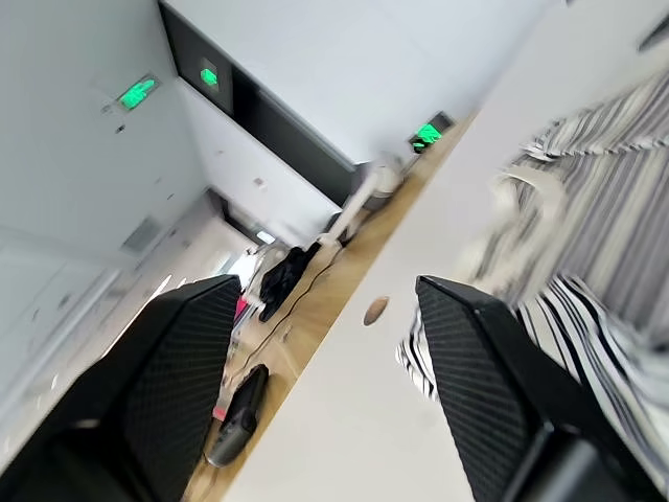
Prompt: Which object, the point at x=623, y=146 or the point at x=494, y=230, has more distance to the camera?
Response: point at x=494, y=230

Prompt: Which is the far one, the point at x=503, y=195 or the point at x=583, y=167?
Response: point at x=503, y=195

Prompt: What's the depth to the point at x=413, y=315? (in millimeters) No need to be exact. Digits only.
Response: 330

